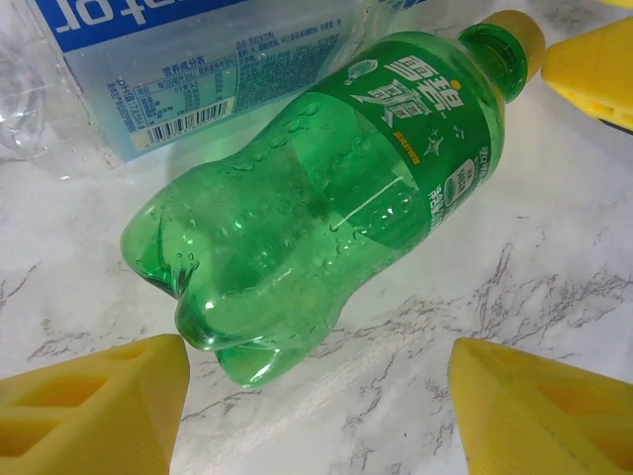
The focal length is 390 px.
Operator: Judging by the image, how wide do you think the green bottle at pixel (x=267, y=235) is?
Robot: approximately 5.3 cm
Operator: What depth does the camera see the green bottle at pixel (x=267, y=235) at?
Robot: approximately 9.1 cm
